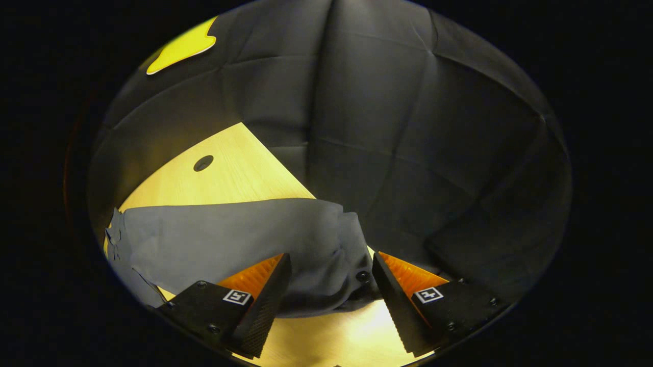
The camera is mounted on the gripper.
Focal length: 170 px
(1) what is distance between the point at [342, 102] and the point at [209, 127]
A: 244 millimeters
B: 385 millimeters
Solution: B: 385 millimeters
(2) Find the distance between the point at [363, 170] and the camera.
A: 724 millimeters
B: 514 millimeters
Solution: B: 514 millimeters
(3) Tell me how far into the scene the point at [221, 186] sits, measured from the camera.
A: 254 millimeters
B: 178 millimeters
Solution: A: 254 millimeters
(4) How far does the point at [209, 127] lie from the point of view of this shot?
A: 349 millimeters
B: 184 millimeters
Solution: A: 349 millimeters
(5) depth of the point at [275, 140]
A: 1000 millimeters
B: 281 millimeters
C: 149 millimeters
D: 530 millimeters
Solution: D: 530 millimeters
